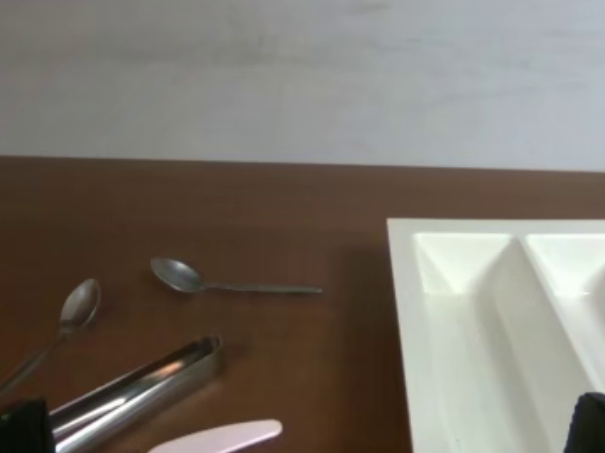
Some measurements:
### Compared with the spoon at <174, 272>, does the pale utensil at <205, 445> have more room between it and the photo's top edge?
yes

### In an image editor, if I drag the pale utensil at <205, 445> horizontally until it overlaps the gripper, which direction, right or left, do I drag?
right

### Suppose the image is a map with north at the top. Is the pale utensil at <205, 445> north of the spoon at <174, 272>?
no

